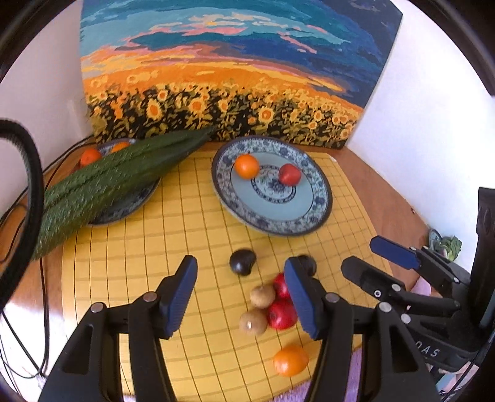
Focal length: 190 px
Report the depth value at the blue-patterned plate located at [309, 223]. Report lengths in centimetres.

23.0 cm

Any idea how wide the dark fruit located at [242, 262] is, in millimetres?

24 mm

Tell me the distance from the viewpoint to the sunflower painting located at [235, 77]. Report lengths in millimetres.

214 mm

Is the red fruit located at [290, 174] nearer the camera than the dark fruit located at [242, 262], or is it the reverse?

The dark fruit

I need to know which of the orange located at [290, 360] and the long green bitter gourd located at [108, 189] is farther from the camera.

The long green bitter gourd

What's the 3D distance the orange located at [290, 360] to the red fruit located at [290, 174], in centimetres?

22.0 cm

